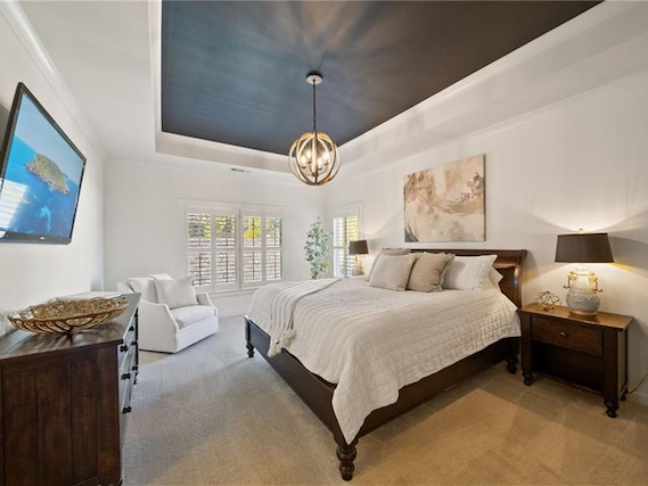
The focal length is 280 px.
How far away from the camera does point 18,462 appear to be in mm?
1265

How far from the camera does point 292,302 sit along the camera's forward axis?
2.49 m

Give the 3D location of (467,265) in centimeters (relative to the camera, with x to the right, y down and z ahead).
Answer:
(160, 25, 308)

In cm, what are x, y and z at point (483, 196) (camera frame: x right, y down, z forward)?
(196, -57, 340)

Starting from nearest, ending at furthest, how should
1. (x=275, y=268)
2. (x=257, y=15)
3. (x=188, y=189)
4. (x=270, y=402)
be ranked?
(x=257, y=15)
(x=270, y=402)
(x=188, y=189)
(x=275, y=268)

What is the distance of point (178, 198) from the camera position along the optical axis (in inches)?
188

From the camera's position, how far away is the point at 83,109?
8.91 ft

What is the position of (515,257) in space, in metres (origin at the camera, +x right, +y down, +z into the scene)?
(2.09, 0.16, 3.02)

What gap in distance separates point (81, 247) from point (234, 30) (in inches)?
106

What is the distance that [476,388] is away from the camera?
2559mm

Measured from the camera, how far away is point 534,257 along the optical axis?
9.74 feet

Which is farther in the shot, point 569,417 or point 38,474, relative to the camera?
point 569,417

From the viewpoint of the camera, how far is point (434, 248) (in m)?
3.96

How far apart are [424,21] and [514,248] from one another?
2478 mm

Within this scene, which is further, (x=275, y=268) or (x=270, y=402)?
(x=275, y=268)

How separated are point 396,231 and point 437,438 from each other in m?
3.14

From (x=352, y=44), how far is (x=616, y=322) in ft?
10.1

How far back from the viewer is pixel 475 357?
2.51 meters

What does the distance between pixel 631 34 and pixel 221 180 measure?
519 centimetres

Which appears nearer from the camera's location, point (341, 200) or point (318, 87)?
point (318, 87)

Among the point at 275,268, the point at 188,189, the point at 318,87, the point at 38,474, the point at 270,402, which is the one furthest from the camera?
the point at 275,268

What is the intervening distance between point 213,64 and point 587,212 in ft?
12.3

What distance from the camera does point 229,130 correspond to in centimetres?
404
